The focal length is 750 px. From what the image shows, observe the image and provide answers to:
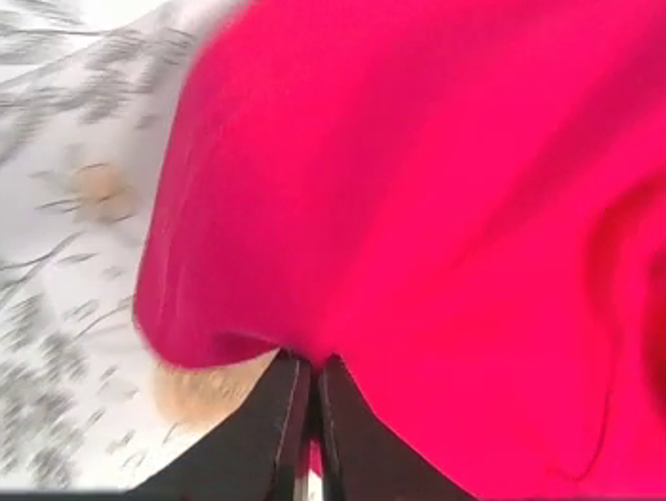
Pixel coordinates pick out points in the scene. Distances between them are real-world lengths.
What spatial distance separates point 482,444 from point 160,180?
0.133 metres

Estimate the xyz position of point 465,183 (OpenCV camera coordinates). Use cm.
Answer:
(3.7, -1.8, 21.0)

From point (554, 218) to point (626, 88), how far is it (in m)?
0.042

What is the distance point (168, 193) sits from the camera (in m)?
0.197

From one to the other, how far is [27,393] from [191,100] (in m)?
0.099

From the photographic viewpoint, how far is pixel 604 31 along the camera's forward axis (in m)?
0.212

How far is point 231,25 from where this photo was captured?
18.9 centimetres

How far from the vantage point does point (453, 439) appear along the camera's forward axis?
239 mm

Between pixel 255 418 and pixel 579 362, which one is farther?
pixel 579 362

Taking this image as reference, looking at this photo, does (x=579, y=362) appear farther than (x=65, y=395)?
Yes

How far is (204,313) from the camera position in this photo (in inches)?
7.60

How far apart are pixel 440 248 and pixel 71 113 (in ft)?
0.348

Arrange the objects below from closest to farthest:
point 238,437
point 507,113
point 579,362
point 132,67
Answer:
point 238,437
point 132,67
point 507,113
point 579,362

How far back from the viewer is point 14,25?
17.7cm

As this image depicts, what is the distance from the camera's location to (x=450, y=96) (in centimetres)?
20.2

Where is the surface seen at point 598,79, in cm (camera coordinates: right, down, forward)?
(7.5, -4.8, 21.4)

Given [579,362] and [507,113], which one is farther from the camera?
[579,362]

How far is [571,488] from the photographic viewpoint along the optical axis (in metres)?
0.257

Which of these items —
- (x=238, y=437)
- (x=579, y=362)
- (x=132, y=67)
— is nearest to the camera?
(x=238, y=437)

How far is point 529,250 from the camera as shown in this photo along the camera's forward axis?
22.8cm

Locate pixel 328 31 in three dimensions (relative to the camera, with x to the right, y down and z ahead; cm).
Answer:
(-0.1, -5.6, 19.2)

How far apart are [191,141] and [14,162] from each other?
4.5 centimetres

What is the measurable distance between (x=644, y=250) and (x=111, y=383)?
17.1cm
